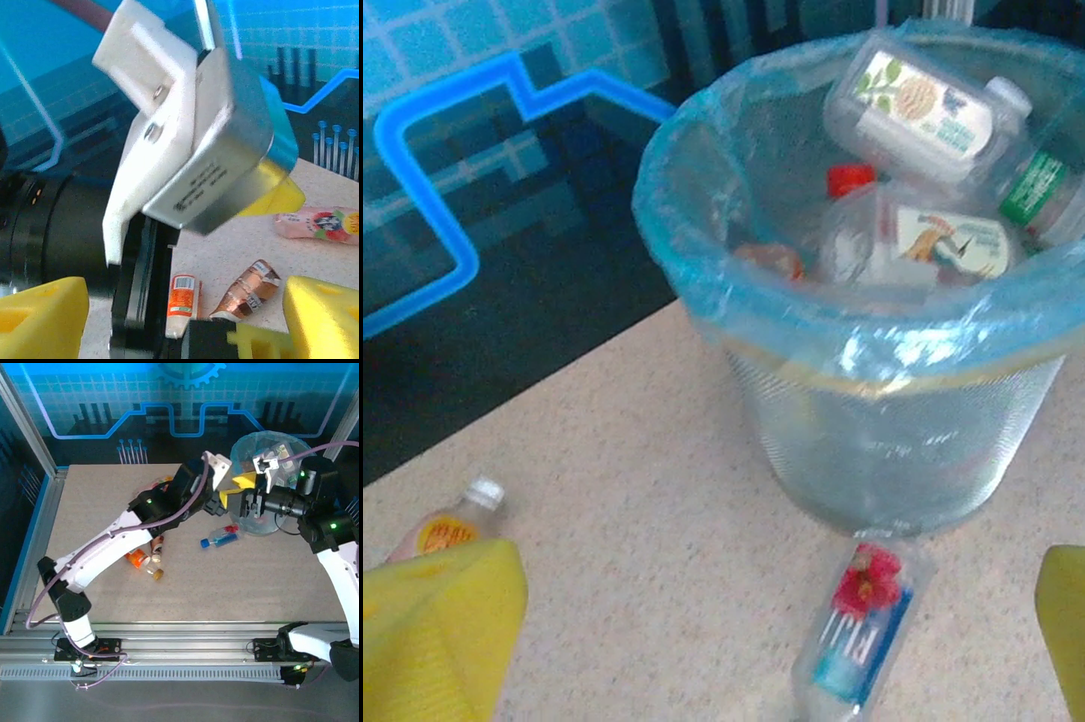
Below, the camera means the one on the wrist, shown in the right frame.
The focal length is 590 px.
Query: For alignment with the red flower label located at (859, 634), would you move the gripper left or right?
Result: right
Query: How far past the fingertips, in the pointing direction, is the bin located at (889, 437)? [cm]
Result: 20.2
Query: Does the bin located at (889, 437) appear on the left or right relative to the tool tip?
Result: right
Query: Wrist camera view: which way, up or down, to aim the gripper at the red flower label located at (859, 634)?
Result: down
